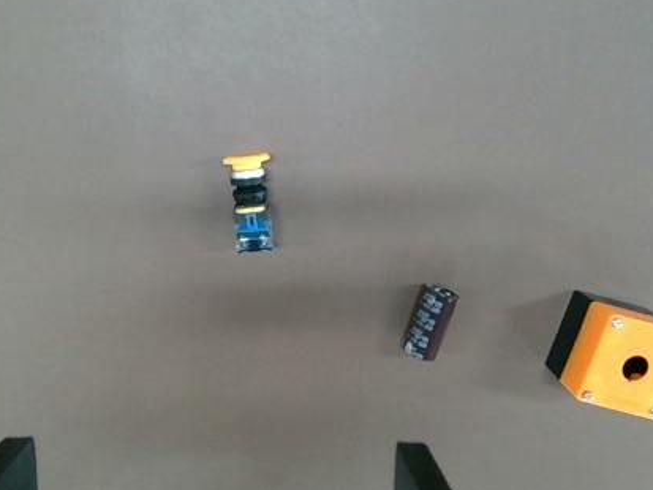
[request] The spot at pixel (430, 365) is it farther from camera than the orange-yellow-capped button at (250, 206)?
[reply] Yes.
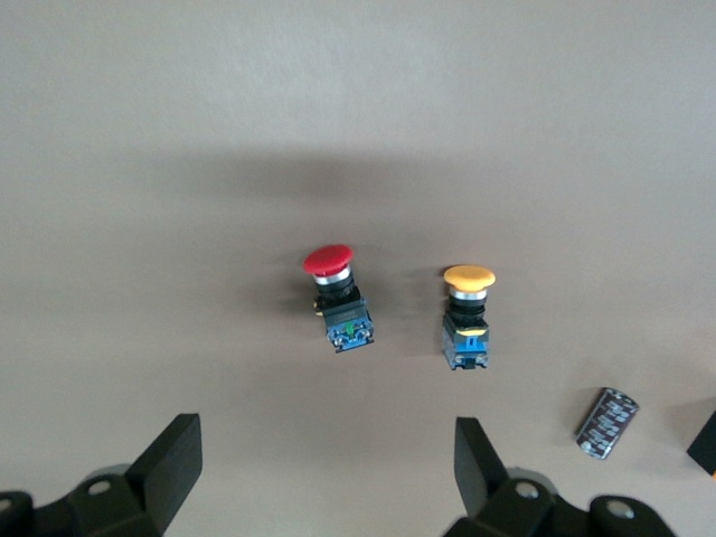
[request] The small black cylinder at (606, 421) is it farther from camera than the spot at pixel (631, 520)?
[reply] Yes.
